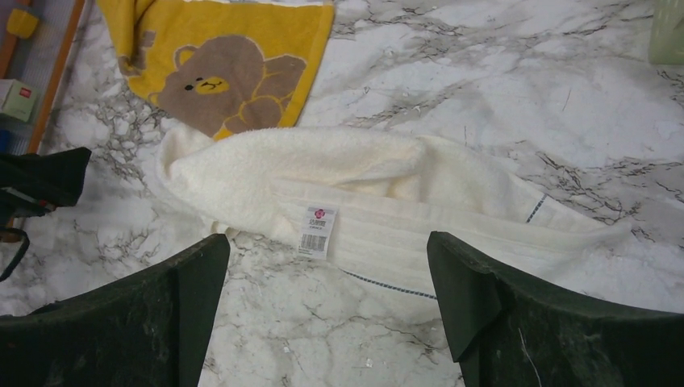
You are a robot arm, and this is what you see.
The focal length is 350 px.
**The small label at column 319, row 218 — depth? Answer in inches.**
~12.3in

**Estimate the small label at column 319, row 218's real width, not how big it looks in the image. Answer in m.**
~0.027m

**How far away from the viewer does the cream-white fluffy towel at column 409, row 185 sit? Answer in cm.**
~31.6cm

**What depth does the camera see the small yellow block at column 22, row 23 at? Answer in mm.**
~587mm

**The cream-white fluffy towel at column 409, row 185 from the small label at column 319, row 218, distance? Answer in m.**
~0.086m

